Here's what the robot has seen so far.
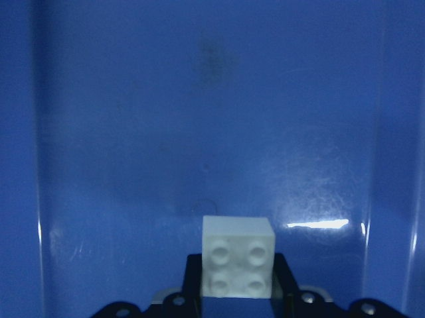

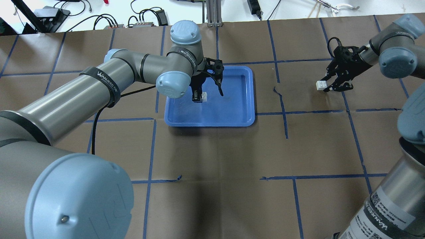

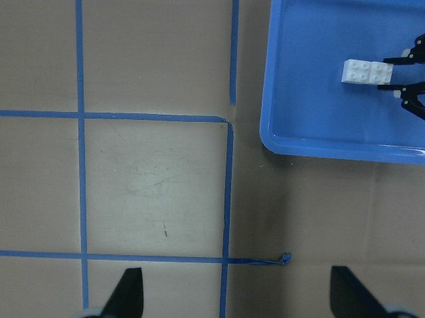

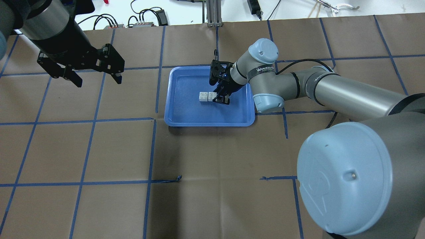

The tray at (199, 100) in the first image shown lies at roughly 0.187 metres from the camera.
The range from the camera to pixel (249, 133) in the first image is 0.192 metres.
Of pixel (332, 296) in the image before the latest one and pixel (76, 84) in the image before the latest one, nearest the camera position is pixel (332, 296) in the image before the latest one.
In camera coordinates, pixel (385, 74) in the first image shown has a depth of 0.187 metres.
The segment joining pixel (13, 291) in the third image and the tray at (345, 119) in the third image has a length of 0.623 metres.
